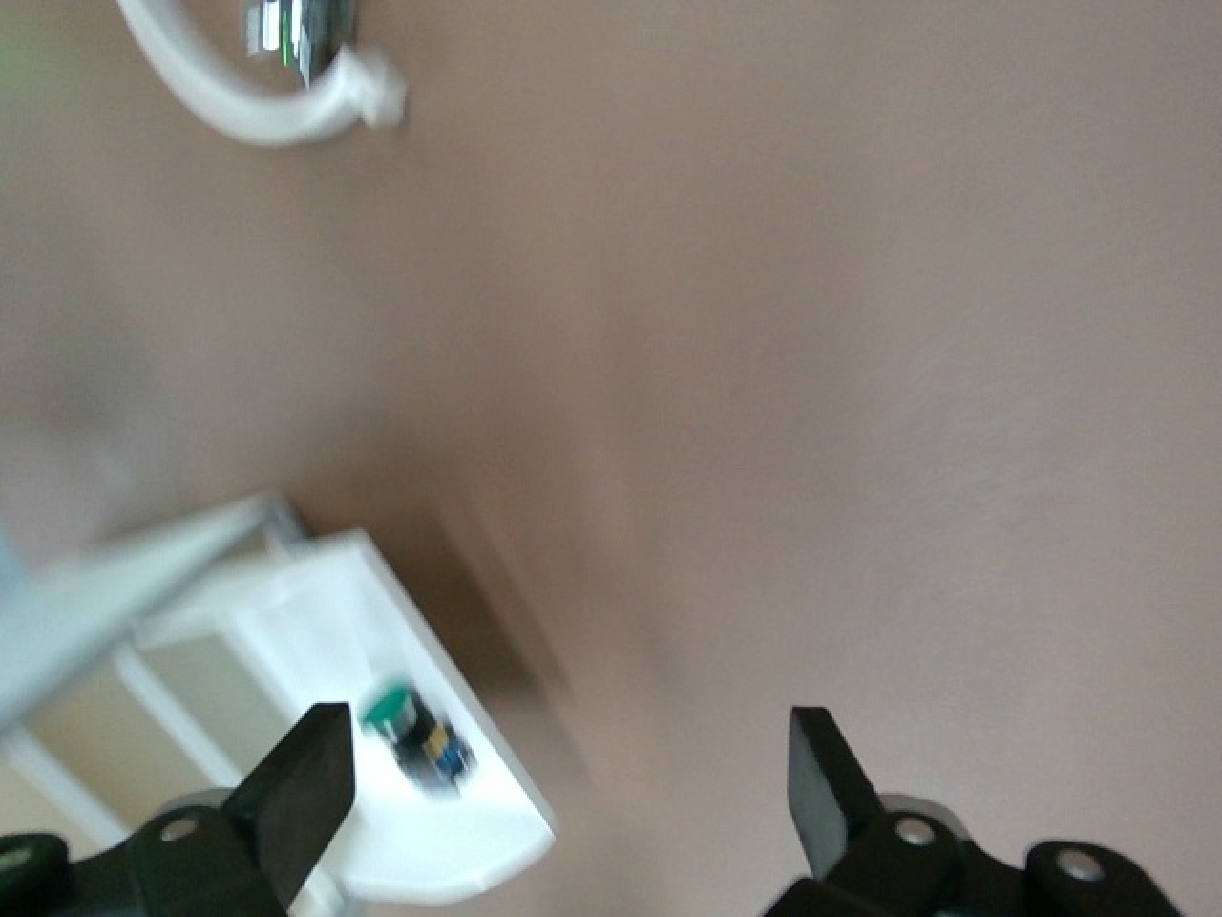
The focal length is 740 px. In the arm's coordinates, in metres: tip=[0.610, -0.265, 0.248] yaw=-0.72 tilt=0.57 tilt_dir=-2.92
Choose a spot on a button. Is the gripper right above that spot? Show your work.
Button: at (415, 730)
Spot straight below the gripper: (772, 346)
Offset right in the picture ≈ -0.197 m
Offset up in the picture ≈ -0.263 m
Picture right, in the arm's axes = (cos(yaw), sin(yaw)) = (cos(-0.72), sin(-0.72)) = (0.752, -0.659)
Picture up, in the arm's axes = (-sin(yaw), cos(yaw)) = (0.659, 0.752)
Move = offset right × picture right + offset up × picture up = -0.197 × (0.752, -0.659) + (-0.263) × (0.659, 0.752) = (-0.321, -0.068) m
Target = tip + move = (0.610, -0.265) + (-0.321, -0.068) = (0.289, -0.333) m
Length of the move = √((-0.321)² + (-0.068)²) = 0.328 m
Lined up (within 0.02 m)? 0.328 ≥ 0.02, so no
